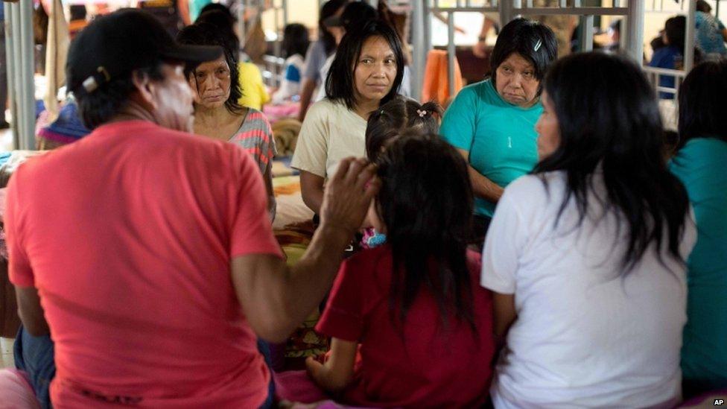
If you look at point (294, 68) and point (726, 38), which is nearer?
point (726, 38)

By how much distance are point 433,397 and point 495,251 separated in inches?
15.6

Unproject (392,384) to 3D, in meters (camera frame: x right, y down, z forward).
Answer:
(0.07, 0.43, 2.11)

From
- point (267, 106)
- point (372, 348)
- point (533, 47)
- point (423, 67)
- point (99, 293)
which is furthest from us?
point (267, 106)

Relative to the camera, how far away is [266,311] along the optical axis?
5.90ft

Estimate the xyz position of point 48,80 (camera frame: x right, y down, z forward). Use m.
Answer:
(-1.75, -0.69, 4.89)

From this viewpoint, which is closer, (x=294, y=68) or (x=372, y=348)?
(x=372, y=348)

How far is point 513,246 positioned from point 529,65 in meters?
1.38

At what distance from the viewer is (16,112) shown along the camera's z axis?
517 centimetres

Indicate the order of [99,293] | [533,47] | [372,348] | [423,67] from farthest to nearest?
[423,67] → [533,47] → [372,348] → [99,293]

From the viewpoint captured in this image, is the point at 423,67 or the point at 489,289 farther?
the point at 423,67

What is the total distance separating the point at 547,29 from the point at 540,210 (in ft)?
4.85

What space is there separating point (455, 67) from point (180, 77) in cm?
409

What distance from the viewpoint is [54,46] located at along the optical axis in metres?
4.94

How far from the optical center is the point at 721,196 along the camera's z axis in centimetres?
218

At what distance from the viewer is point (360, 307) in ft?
6.75

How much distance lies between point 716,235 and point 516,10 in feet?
7.56

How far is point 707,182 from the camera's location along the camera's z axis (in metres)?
2.20

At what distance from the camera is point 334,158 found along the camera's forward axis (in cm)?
334

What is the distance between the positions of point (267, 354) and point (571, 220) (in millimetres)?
911

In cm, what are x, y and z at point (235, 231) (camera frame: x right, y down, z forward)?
(-26, 5, 179)

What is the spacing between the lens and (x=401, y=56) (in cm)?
342

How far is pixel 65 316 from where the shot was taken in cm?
183
